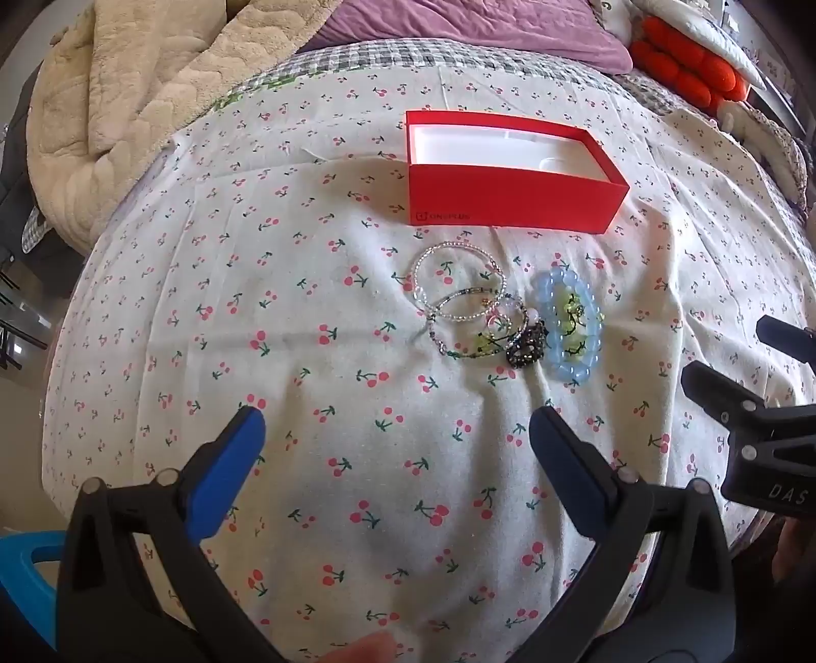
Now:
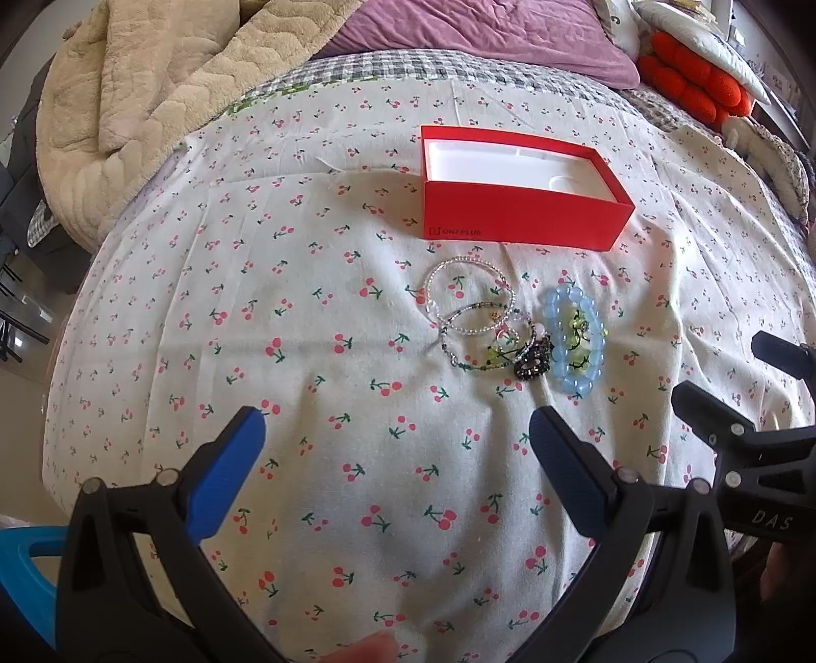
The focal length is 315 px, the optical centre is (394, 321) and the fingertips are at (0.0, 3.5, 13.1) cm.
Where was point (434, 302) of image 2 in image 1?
[421, 288]
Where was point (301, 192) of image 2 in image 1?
[286, 183]
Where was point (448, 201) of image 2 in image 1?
[434, 184]
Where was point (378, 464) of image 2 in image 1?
[365, 459]
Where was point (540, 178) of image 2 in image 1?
[531, 160]
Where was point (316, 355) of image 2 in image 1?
[301, 347]
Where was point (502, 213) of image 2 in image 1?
[491, 196]
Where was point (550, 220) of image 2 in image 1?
[541, 202]
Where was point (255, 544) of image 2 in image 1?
[244, 542]
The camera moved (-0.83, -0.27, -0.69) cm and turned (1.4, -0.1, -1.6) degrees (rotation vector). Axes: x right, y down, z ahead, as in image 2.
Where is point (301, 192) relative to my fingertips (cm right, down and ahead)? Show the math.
Match in image 1: (286, 183)
Lens distortion: too large to triangulate
Depth ≈ 27.6 cm
Right of the camera ≈ -9.0 cm
Down from the camera ≈ -12.5 cm
From the fingertips = (right, down, depth) − fingertips = (-9.0, -12.5, 27.6) − (0.0, 3.5, 13.1) = (-9.0, -16.0, 14.5) cm
Between the fingers? no
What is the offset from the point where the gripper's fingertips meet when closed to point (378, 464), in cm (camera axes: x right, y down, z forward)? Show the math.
Match in image 1: (365, 459)
Lens distortion: small
Without the rotation = (365, 459) rotated by (-1.4, 0.1, 1.6) degrees = (361, 467)
Disparity in x = 361 − 378 = -17 px
Pixels from centre = 361 − 394 = -33 px
Depth = (focal length × move right − pixels from centre × move ahead) / disparity = (315 × (-0.83) − (-33) × (-0.69)) / (-17) = (-261.45 − 22.77) / (-17) = -284.22 / (-17) = 16.7 cm
Right of the camera ≈ -0.9 cm
Down from the camera ≈ 8.2 cm
From the fingertips = (right, down, depth) − fingertips = (-0.9, 8.2, 16.7) − (0.0, 3.5, 13.1) = (-0.9, 4.7, 3.6) cm
Between the fingers? no
